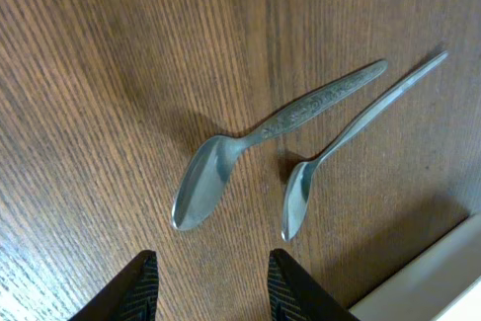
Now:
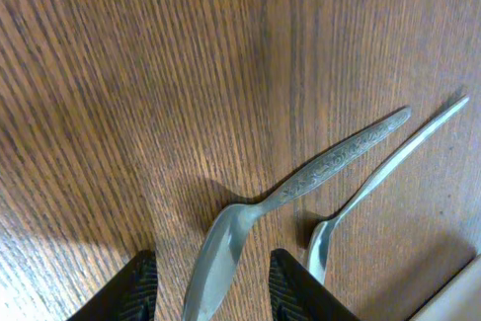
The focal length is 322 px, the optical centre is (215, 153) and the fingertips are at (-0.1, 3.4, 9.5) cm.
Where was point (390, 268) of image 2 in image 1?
[376, 216]
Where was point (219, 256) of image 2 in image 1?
[205, 178]
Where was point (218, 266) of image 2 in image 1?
[205, 186]
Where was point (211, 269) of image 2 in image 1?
[198, 186]
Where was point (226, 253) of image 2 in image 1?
[213, 176]
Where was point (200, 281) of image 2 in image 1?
[187, 193]
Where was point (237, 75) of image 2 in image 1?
[218, 23]
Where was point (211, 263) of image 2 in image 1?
[197, 181]
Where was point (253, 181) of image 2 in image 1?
[237, 118]
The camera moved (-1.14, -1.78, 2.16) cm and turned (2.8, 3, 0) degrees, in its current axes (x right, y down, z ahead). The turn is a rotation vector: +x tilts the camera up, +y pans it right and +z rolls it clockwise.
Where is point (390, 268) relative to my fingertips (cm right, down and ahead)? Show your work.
In image 1: (376, 216)
Lens distortion: small
Corrected for the turn = (376, 216) rotated by (-2.8, -3, 0) degrees = (357, 231)
Disparity in y = 231 − 268 = -37 px
Pixels from centre = 231 − 153 = 78 px
Depth = (focal length × move down − pixels from centre × move ahead) / disparity = (322 × (-1.78) − 78 × 2.16) / (-37) = (-573.16 − 168.48) / (-37) = -741.64 / (-37) = 20.0 cm
Right of the camera = (x − centre x) × depth / focal length = (390 − 215) × 20.0 / 322 = 10.9 cm
Down from the camera = (y − centre y) × depth / focal length = (268 − 153) × 20.0 / 322 = 7.1 cm
From the fingertips = (right, down, depth) − fingertips = (10.9, 7.1, 20.0) − (-0.1, 3.4, 9.5) = (11.0, 3.7, 10.5) cm
Between the fingers? no
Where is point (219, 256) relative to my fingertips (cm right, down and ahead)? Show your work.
In image 1: (205, 178)
Lens distortion: small
Corrected for the turn = (205, 178) rotated by (-2.8, -3, 0) degrees = (188, 194)
Disparity in y = 194 − 256 = -62 px
Pixels from centre = 194 − 153 = 41 px
Depth = (focal length × move down − pixels from centre × move ahead) / disparity = (322 × (-1.78) − 41 × 2.16) / (-62) = (-573.16 − 88.56) / (-62) = -661.72 / (-62) = 10.7 cm
Right of the camera = (x − centre x) × depth / focal length = (219 − 215) × 10.7 / 322 = 0.1 cm
Down from the camera = (y − centre y) × depth / focal length = (256 − 153) × 10.7 / 322 = 3.4 cm
From the fingertips = (right, down, depth) − fingertips = (0.1, 3.4, 10.7) − (-0.1, 3.4, 9.5) = (0.2, 0.0, 1.2) cm
Between the fingers? maybe
